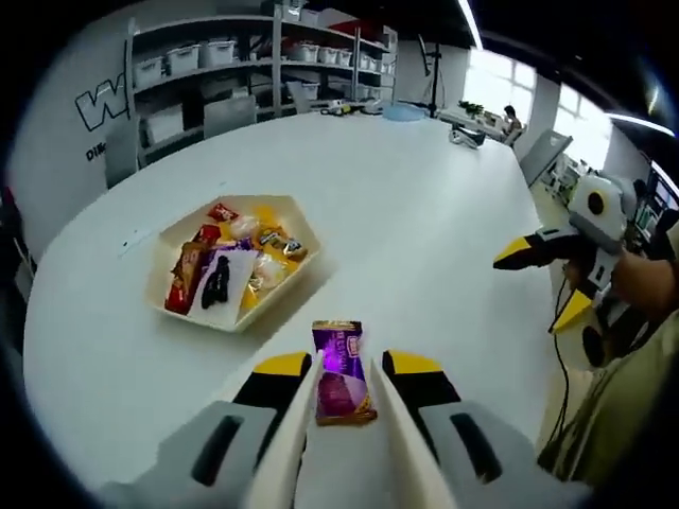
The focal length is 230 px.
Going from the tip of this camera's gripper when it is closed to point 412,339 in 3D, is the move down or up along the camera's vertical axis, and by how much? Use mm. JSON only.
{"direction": "down", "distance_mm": 25}

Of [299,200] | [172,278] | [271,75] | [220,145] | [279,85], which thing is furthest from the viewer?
[271,75]

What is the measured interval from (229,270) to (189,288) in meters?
0.05

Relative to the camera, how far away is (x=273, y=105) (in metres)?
1.94

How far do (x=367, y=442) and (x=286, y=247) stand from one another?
0.20 metres

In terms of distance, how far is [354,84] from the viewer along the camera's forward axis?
268.6 centimetres

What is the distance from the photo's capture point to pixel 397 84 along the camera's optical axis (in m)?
3.65

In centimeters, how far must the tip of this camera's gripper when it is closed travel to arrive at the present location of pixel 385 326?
8.0

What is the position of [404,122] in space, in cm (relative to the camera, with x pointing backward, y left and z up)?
(-104.1, -33.2, 72.1)

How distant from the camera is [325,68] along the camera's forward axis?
2.40 m

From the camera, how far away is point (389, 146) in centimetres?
60.9

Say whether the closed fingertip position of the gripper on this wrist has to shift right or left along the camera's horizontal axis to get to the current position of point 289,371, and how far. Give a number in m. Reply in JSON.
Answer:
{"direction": "left", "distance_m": 0.021}

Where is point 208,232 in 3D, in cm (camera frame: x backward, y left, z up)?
(-24.8, 17.3, 2.7)

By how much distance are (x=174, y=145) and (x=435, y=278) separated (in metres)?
2.29

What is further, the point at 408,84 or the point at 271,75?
the point at 408,84

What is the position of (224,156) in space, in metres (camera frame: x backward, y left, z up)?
(-0.534, 0.344, 0.281)

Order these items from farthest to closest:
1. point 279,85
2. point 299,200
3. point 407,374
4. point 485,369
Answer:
point 279,85 → point 299,200 → point 485,369 → point 407,374

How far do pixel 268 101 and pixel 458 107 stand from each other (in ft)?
9.31

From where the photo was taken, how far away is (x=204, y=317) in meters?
0.16

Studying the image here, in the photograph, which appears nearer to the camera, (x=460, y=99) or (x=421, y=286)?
(x=421, y=286)

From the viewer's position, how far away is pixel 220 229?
0.847ft

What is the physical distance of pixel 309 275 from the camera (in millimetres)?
232

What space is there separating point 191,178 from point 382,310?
1.711 feet

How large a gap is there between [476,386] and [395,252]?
17.6cm

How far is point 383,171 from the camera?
45.2cm

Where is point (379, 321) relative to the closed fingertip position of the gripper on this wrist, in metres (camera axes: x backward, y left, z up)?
(-0.071, -0.035, -0.011)
